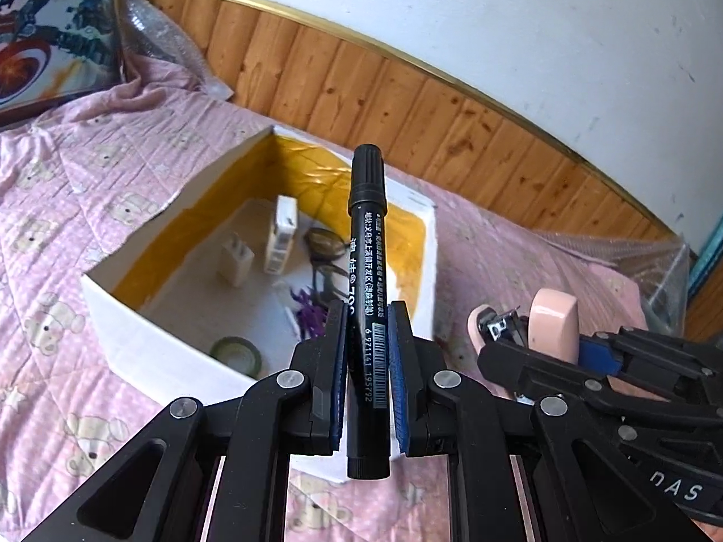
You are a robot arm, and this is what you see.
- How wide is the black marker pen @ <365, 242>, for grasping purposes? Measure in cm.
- Somewhere near 1.3 centimeters.
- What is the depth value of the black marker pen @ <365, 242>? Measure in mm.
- The depth is 131 millimeters.
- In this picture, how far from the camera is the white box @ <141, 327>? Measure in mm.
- Estimated at 160 millimeters.
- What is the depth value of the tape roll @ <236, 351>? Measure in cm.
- 28.7 centimeters from the camera.
